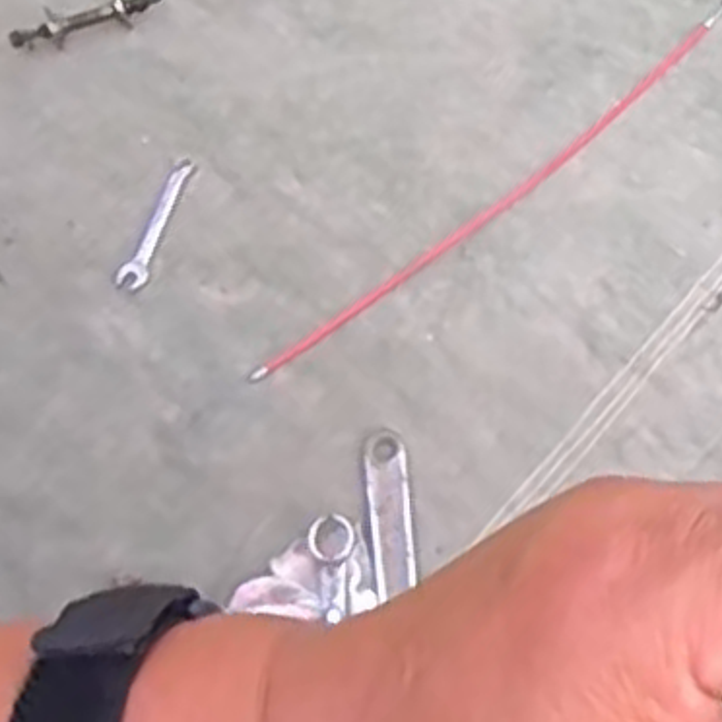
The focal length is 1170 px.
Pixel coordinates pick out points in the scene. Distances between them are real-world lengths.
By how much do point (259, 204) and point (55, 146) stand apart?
8.31 inches

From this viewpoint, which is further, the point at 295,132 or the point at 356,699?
the point at 295,132

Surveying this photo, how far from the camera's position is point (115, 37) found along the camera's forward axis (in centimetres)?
110.0

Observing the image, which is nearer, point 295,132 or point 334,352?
point 334,352

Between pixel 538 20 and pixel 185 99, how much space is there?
33.6 centimetres

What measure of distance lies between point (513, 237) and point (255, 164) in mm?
245

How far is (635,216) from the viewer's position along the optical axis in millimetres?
942

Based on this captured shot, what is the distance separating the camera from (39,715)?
22.9 cm

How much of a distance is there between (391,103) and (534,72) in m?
0.14

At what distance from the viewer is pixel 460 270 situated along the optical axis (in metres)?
0.94

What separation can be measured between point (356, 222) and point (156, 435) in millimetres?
238

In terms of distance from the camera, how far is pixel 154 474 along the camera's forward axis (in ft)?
2.91

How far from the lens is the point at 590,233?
937mm

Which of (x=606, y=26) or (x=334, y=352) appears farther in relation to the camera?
(x=606, y=26)

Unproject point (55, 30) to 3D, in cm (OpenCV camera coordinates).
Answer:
(-28.2, -30.8, 109.1)

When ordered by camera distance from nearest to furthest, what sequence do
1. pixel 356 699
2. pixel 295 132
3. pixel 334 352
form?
pixel 356 699 < pixel 334 352 < pixel 295 132

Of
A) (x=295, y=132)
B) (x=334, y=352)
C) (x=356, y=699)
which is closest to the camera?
(x=356, y=699)

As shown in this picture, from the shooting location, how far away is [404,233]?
96.6 centimetres

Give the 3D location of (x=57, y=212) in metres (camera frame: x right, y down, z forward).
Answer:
(-0.262, -0.131, 1.040)

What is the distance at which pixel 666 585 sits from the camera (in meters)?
0.19

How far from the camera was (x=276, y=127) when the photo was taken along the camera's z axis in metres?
1.04

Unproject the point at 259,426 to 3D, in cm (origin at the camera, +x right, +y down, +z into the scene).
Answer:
(-7.5, 4.7, 90.3)

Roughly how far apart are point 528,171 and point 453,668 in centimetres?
81.3
